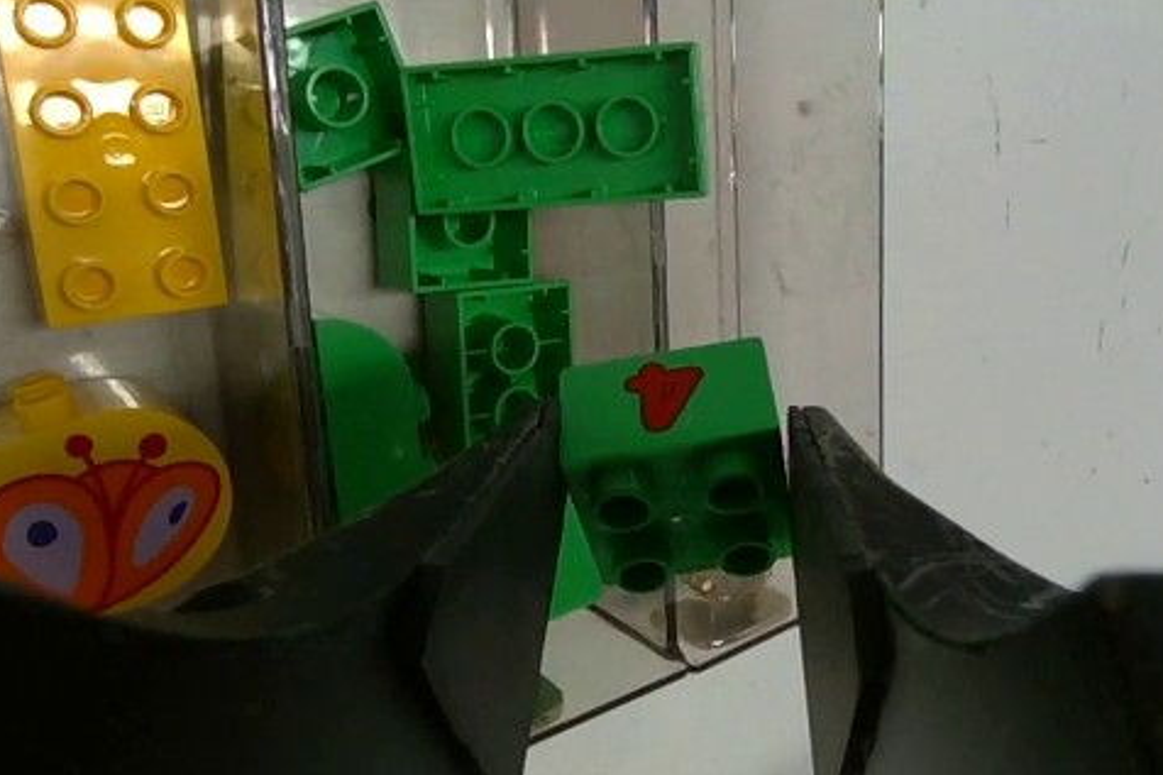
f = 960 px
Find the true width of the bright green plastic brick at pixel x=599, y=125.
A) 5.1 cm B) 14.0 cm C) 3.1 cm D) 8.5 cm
C) 3.1 cm
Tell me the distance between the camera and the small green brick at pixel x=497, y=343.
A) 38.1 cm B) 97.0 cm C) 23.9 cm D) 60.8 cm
C) 23.9 cm
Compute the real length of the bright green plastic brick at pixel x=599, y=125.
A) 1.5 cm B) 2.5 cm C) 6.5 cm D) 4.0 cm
C) 6.5 cm
